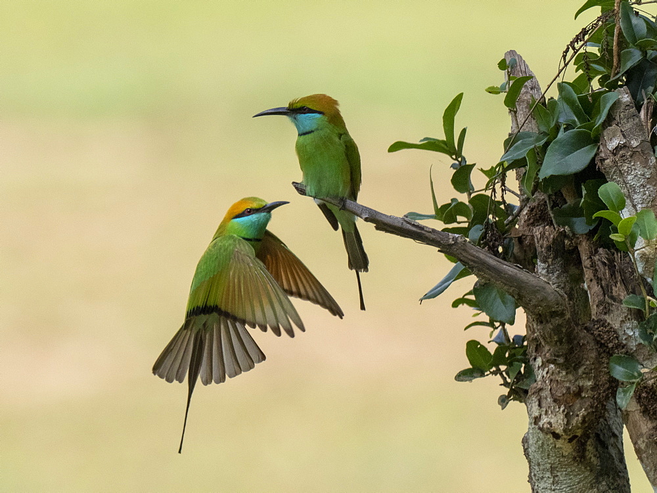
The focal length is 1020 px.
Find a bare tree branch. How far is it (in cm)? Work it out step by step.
Pixel: (466, 253)
Edges: (294, 182), (564, 304)
Size in pixels = sqrt((564 - 294)^2 + (304 - 182)^2) = 296 px
Actual size: about 19.3 cm
Distance from the camera = focal length * actual size / size in pixels = 1020 * 19.3 / 296 = 66.5 cm
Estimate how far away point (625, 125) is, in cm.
68.9
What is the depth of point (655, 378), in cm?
67.3
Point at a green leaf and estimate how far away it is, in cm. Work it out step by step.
Pixel: (568, 153)
Edges: (539, 174), (592, 138)
Size in pixels = sqrt((592 - 539)^2 + (174 - 138)^2) = 64 px
Actual size: about 4.3 cm
Distance from the camera = focal length * actual size / size in pixels = 1020 * 4.3 / 64 = 68.5 cm
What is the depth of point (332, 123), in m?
0.885
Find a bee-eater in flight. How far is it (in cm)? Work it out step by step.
Pixel: (238, 299)
Edges: (179, 453), (287, 203)
Size in pixels = sqrt((287 - 179)^2 + (453 - 203)^2) = 272 px
Actual size: about 22.7 cm
Distance from the camera = focal length * actual size / size in pixels = 1020 * 22.7 / 272 = 85.1 cm
